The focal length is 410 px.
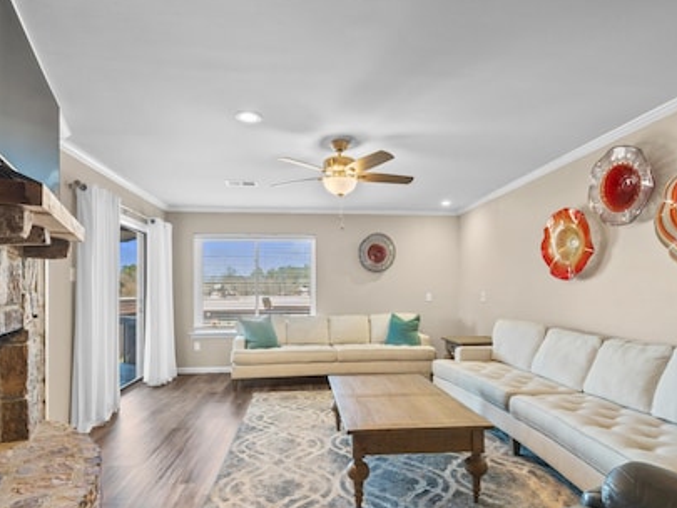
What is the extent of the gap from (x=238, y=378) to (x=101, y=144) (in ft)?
9.53

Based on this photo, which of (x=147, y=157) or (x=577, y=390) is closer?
(x=577, y=390)

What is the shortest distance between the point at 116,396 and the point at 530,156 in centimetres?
442

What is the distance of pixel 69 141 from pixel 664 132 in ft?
14.1

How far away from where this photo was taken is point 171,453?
9.60 ft

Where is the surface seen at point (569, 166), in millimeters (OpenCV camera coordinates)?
(2056, -758, 3726)

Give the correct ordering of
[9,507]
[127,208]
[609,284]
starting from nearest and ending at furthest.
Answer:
[9,507], [609,284], [127,208]

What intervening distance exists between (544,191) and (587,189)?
618 millimetres

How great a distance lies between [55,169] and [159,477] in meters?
1.94

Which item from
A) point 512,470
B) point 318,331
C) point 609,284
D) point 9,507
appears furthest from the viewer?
point 318,331

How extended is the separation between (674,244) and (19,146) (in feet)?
11.2

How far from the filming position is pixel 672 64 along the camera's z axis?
223cm

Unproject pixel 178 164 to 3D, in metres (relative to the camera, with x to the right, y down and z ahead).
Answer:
(-1.48, -0.80, 3.92)

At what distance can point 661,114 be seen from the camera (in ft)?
9.08

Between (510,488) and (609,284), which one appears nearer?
(510,488)

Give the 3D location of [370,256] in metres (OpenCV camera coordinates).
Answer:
(0.47, 0.07, 6.14)

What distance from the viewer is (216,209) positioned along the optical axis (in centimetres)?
592

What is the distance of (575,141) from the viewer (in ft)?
11.0

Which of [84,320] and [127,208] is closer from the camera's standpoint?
[84,320]

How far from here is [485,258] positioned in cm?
534

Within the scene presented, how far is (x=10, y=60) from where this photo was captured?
1.56m

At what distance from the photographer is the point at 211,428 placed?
3466mm

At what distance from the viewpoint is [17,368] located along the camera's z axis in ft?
7.39
